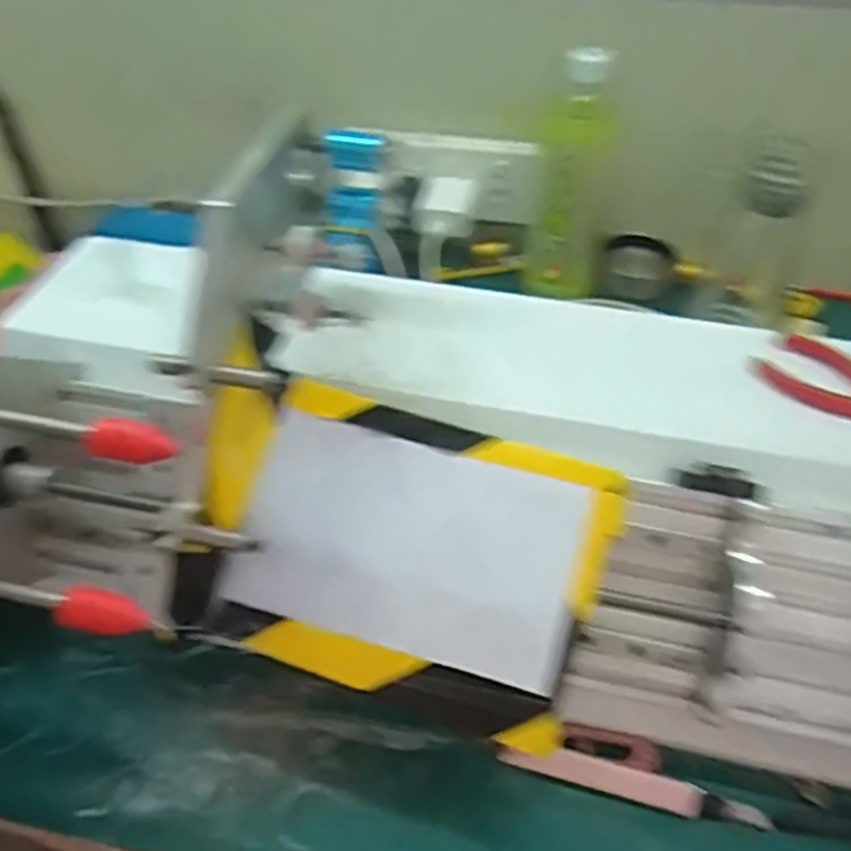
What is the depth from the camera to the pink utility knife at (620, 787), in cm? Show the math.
Opposite edges: (501, 750), (774, 829)
Physical span across the view ≈ 15.6 cm
Span in the image = √((774 - 501)² + (829 - 750)²) = 284 px
Focal length ≈ 750 px
Depth = focal length × physical span / span in the image = 750 × 15.6 / 284 = 41.2 cm
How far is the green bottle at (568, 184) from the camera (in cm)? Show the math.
Opposite edges: (592, 46), (548, 296)
Physical span across the view ≈ 21.9 cm
Span in the image = √((592 - 548)² + (296 - 46)²) = 254 px
Depth = focal length × physical span / span in the image = 750 × 21.9 / 254 = 64.7 cm
